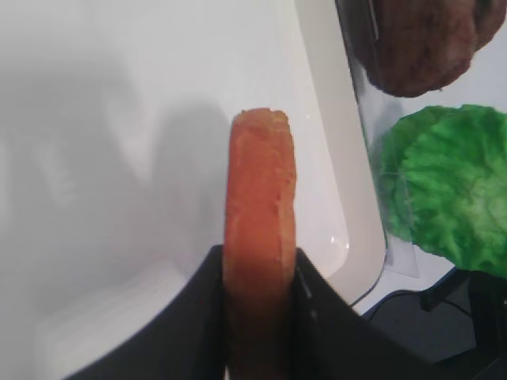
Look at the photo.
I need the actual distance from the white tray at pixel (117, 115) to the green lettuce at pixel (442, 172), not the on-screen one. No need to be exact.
Straight line: 20 cm.
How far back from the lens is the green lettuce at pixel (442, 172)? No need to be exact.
It's about 25 cm away.
